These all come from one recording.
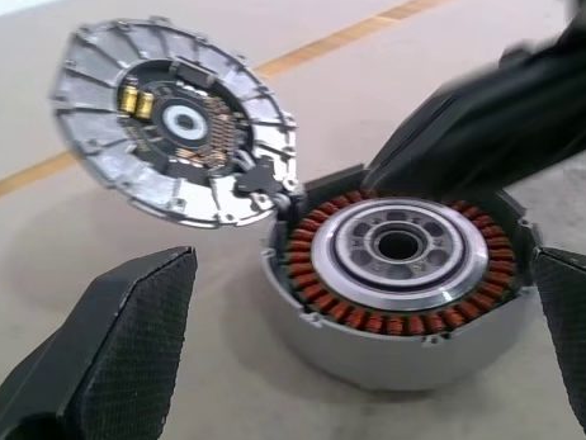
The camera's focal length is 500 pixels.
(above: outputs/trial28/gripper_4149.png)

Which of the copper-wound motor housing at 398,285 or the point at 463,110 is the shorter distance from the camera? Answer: The point at 463,110 is nearer the lens.
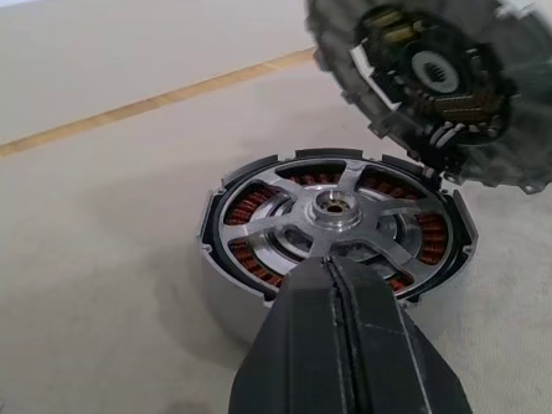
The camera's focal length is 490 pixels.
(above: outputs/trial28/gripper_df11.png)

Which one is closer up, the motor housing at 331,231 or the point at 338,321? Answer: the point at 338,321
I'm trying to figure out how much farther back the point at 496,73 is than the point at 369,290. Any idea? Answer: 0.052m, approximately.
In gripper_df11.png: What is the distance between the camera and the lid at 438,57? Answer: It's roughly 0.139m from the lens.
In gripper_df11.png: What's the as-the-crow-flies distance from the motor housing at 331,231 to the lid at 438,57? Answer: roughly 0.061m
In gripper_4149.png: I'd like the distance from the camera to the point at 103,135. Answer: 0.163m.
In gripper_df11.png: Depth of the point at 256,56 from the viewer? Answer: Its depth is about 0.369m.
